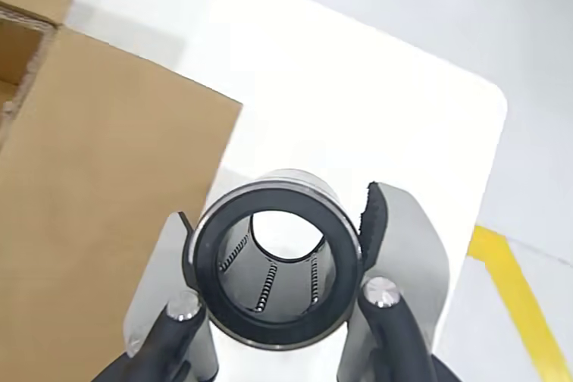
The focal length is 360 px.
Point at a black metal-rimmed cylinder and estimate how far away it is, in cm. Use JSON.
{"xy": [267, 299], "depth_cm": 10.7}
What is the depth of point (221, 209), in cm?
9.7
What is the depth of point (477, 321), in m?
1.006
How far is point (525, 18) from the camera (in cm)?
121.2
